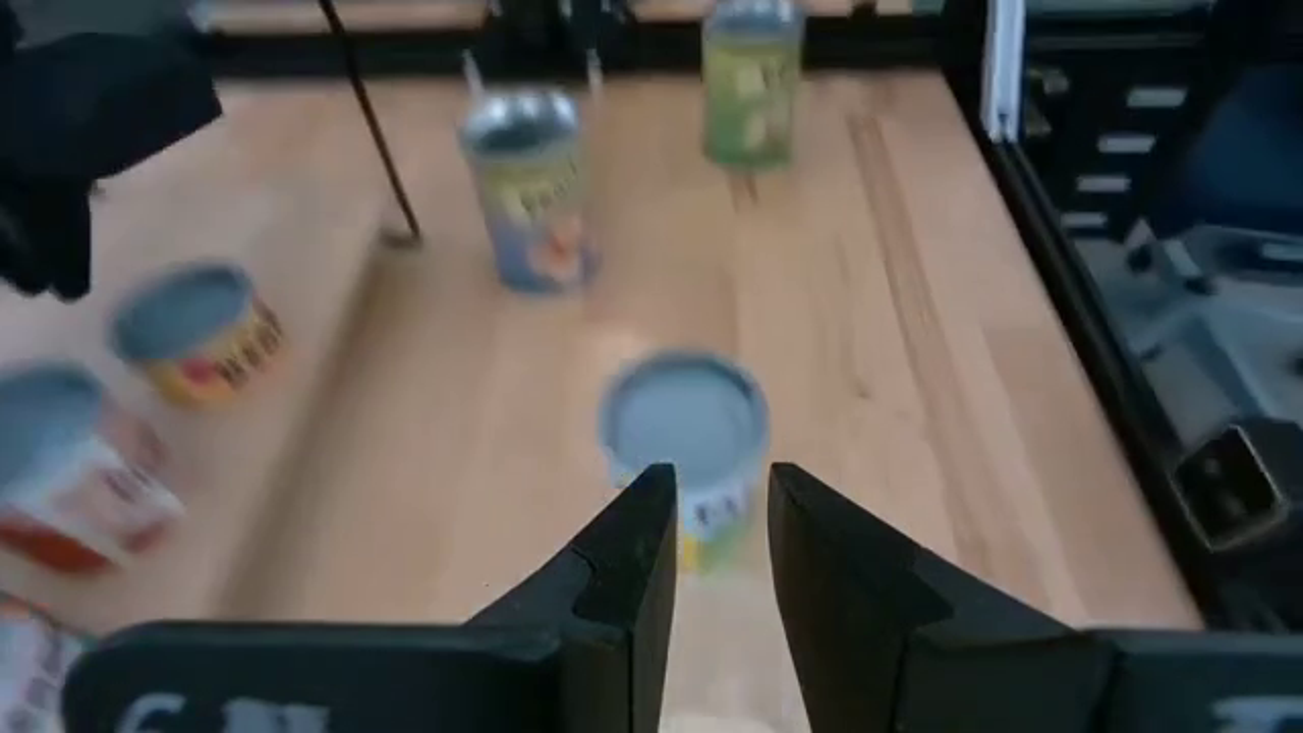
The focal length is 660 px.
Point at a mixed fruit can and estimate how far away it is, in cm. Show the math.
Position in the image: (522, 145)
Edges: (515, 93), (542, 291)
Apparent size = √((542 - 515)² + (291 - 93)²) = 200 px
Physical size ≈ 11.2 cm
Distance from the camera = focal length × physical size / apparent size = 660 × 11.2 / 200 = 37.0 cm
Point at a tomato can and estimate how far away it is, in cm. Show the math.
Position in the image: (88, 505)
Edges: (91, 375), (91, 569)
Apparent size = 569 - 375 = 194 px
Physical size ≈ 7.4 cm
Distance from the camera = focal length × physical size / apparent size = 660 × 7.4 / 194 = 25.2 cm
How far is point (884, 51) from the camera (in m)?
0.56
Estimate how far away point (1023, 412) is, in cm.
34.3
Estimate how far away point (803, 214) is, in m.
0.45
